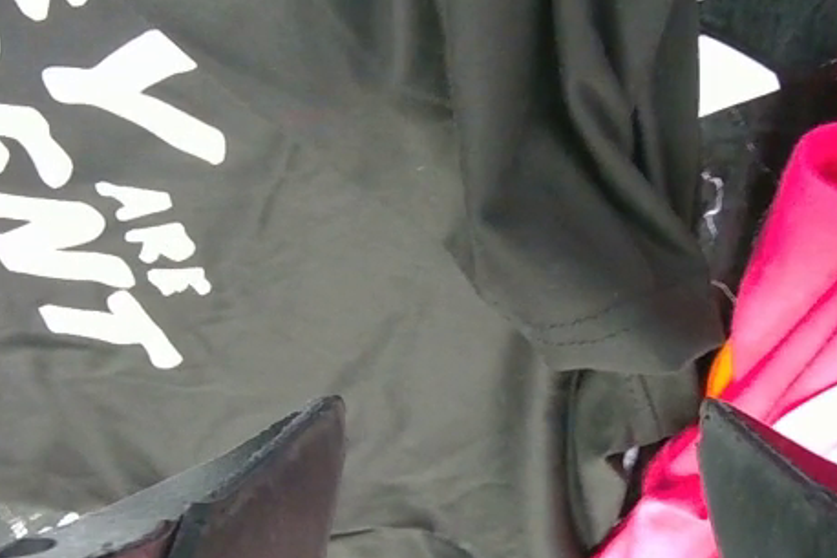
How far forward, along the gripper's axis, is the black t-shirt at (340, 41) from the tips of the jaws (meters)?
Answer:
about 0.079 meters
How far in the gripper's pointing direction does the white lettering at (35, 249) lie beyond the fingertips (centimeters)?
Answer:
about 9.7 centimeters
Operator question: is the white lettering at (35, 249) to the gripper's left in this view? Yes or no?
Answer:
yes
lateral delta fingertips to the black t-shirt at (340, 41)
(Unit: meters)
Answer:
left 0.041 meters
